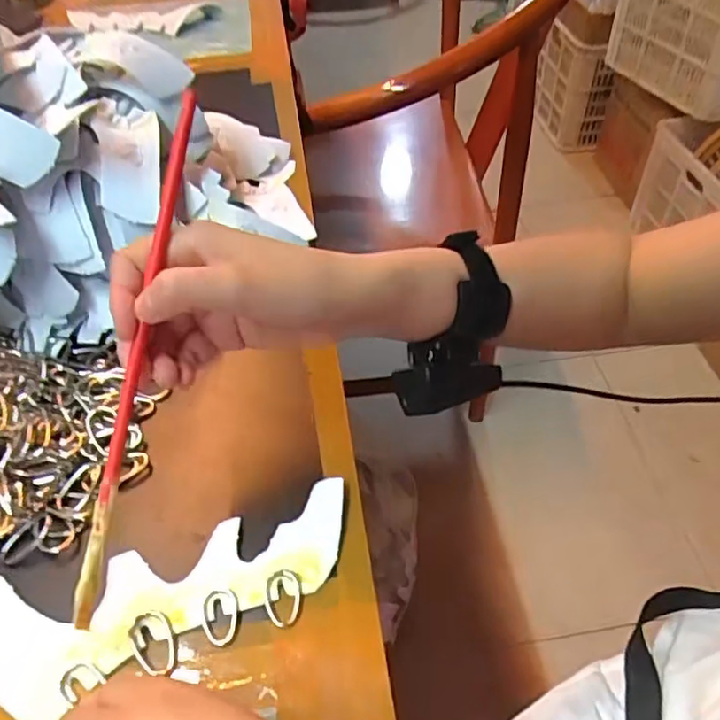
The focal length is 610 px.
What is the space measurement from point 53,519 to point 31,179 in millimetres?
212

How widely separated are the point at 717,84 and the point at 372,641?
5.079 ft

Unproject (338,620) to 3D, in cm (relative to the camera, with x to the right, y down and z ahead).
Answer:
(-1.1, 13.6, 31.1)

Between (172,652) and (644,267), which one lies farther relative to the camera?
(644,267)

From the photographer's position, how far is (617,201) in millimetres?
1917

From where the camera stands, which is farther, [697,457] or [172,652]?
[697,457]

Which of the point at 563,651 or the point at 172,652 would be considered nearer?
the point at 172,652

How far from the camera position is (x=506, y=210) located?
1.034 m

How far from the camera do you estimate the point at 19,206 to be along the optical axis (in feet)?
1.334

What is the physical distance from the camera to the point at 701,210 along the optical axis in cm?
153.9

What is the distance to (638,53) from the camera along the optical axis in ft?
5.189

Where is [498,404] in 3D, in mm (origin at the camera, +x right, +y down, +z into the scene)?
(273, 89, 1193)

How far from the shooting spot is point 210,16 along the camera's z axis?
0.822 metres

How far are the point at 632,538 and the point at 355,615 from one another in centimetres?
105.0

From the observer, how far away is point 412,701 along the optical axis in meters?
1.007

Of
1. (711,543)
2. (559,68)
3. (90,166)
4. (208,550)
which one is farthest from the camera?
(559,68)

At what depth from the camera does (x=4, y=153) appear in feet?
1.279

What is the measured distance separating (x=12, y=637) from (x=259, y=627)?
12.4 centimetres

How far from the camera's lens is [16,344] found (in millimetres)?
451

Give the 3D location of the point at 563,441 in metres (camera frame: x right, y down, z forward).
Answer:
(0.414, 0.167, 1.222)

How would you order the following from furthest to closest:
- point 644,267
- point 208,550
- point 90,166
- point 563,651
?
point 563,651 > point 90,166 > point 644,267 > point 208,550

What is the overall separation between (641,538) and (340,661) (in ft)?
3.513

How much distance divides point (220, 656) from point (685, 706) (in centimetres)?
30.3
